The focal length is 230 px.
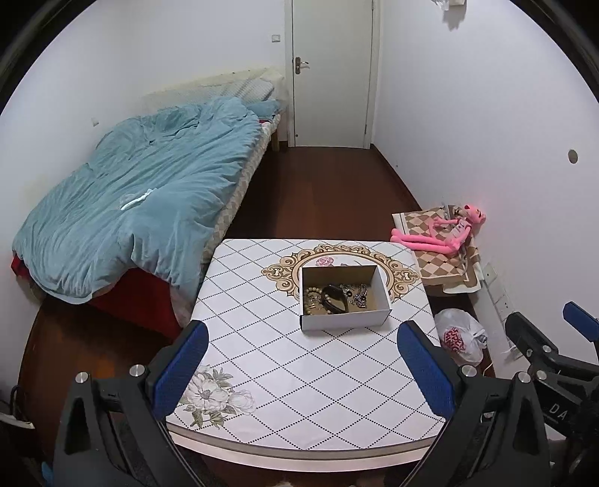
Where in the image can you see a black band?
(335, 298)

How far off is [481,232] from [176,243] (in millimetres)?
1171

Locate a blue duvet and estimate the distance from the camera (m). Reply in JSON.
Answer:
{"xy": [142, 209], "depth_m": 0.486}

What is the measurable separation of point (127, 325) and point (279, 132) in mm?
2273

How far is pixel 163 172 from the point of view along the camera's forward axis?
0.789m

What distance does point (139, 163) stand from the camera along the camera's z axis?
97.1 centimetres

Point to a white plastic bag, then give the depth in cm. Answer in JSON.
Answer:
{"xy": [459, 335], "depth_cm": 67.1}

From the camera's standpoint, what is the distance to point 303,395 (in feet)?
1.209

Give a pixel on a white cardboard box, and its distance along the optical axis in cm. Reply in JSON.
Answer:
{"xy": [344, 320], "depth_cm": 43.5}

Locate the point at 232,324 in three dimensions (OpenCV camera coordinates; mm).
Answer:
(-151, 153, 473)

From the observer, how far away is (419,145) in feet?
4.325

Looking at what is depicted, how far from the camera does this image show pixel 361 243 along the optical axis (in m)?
0.650

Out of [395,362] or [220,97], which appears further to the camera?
[220,97]

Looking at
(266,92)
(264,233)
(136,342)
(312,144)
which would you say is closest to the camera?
(136,342)

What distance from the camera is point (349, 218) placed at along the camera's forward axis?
1482 millimetres

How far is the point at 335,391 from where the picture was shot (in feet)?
1.224

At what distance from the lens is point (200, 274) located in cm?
58.1

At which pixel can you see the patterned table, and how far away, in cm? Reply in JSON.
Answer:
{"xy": [284, 367], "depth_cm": 40.9}

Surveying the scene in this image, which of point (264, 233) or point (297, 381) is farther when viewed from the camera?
point (264, 233)

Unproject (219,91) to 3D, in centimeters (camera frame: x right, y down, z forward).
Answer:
(-80.4, -161.3, 174.3)

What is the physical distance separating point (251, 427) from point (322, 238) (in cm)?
112.7

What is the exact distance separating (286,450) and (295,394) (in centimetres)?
11.5

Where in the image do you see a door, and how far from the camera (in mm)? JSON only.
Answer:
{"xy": [330, 75], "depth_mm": 1766}
